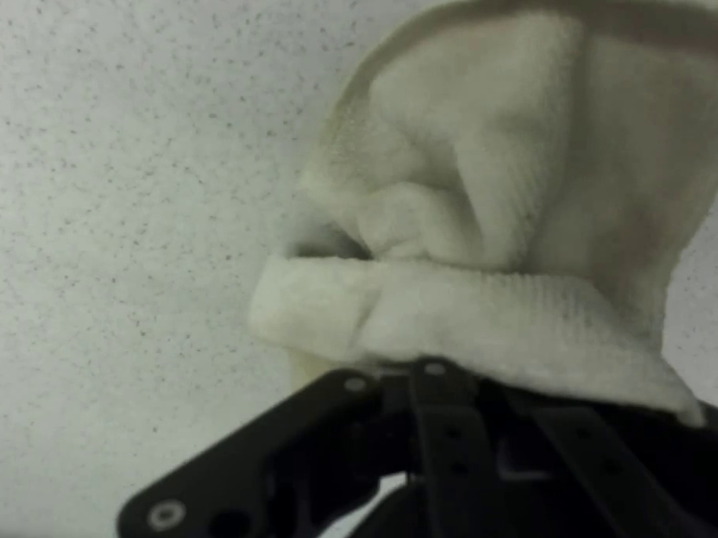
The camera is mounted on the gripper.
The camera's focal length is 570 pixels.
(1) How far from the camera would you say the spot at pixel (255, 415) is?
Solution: Around 31.1 centimetres.
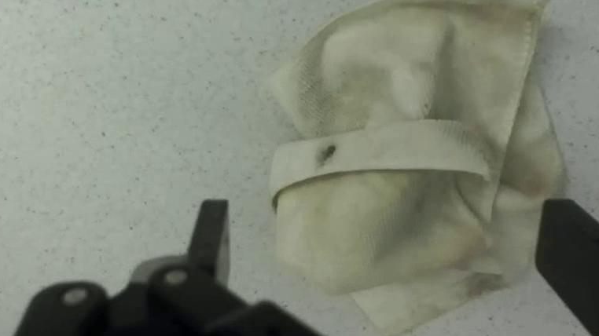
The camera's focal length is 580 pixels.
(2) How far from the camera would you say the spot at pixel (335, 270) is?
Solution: Around 32.3 centimetres.
